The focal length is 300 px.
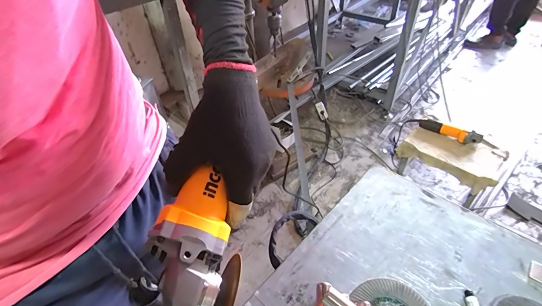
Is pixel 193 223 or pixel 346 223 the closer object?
pixel 193 223

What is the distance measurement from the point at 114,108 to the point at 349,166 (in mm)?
1556

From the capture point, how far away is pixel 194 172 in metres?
0.319

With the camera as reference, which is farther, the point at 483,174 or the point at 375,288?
the point at 483,174

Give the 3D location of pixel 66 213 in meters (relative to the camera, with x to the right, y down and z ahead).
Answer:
(-0.204, 0.061, 0.300)

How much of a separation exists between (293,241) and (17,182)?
1.261m

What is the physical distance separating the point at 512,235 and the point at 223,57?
42.4 centimetres

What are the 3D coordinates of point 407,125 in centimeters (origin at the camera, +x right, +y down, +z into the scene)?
(87.9, -17.7, 191.8)

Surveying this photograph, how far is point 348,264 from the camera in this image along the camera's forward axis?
373 millimetres

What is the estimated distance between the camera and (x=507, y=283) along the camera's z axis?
13.61 inches

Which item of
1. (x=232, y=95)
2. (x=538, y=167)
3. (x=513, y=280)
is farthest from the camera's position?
(x=538, y=167)

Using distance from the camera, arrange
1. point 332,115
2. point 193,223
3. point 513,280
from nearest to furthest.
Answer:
point 193,223
point 513,280
point 332,115

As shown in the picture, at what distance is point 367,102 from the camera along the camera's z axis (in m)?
2.156

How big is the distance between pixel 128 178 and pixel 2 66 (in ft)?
0.776

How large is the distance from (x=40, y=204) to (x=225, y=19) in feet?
0.833

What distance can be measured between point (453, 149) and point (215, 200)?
145.2 cm

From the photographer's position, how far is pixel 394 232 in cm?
40.0

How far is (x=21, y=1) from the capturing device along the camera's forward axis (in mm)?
170

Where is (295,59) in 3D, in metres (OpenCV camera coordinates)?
(0.120, -0.464, 1.490)

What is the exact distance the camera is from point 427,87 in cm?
232.0

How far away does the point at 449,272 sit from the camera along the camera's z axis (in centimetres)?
35.9

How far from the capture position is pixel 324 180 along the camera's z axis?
1635 millimetres

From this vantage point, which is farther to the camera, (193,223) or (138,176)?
(138,176)
